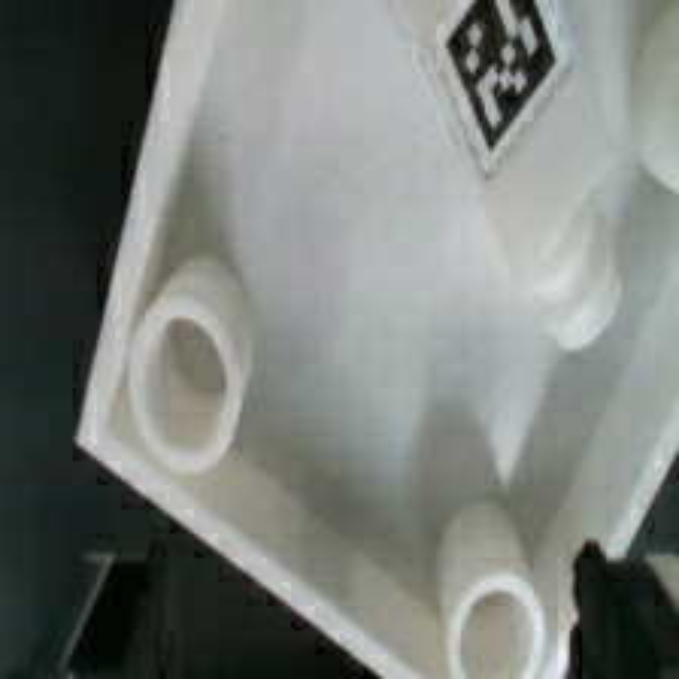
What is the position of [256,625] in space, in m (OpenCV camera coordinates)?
(-0.036, 0.067, 0.197)

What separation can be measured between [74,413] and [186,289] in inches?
2.53

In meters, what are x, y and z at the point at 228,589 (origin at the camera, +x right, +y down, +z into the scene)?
(-0.046, 0.058, 0.193)

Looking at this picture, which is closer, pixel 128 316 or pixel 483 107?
pixel 483 107

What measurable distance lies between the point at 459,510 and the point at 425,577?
0.02 meters

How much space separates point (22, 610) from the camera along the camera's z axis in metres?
0.20

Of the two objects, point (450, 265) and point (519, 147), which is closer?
point (519, 147)

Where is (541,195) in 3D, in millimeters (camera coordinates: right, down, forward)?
(53, -21, 130)

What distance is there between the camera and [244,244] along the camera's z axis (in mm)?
165

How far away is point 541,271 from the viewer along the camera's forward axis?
137 millimetres

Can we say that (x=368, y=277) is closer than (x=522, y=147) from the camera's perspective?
No

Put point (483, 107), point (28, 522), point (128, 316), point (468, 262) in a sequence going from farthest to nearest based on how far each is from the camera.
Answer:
point (28, 522), point (468, 262), point (128, 316), point (483, 107)

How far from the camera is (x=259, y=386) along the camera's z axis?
0.18 meters

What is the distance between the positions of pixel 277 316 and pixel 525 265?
83mm

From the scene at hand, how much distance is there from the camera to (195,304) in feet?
0.47

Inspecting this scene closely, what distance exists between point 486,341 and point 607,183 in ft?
0.16

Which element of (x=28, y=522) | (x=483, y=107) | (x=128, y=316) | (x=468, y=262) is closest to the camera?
(x=483, y=107)

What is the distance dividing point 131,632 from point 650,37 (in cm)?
16.8

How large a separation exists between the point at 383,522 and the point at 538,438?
61 mm

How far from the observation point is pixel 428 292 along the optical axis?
169 mm

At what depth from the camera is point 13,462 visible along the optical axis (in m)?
0.18

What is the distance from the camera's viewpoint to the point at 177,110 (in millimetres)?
135

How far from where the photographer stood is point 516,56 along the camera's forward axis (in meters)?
0.12
